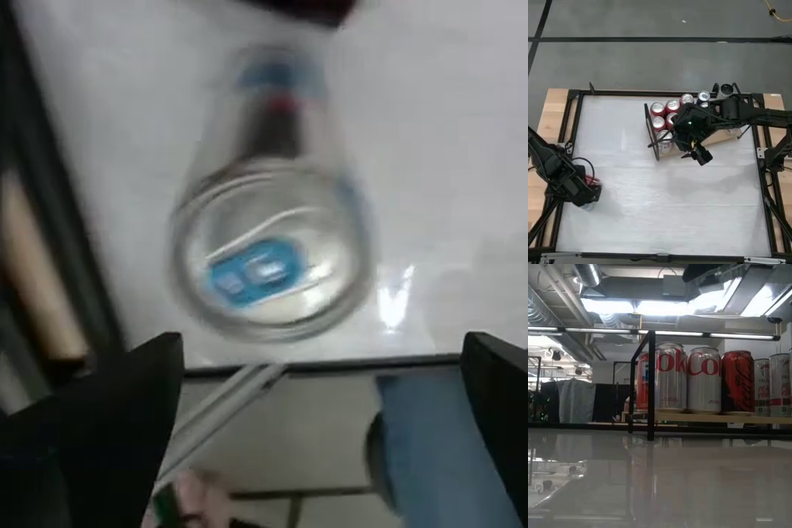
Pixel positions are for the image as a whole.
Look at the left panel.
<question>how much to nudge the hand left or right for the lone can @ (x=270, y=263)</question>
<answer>0.4 in left</answer>
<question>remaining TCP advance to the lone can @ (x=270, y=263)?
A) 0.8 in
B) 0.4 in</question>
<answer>B)</answer>
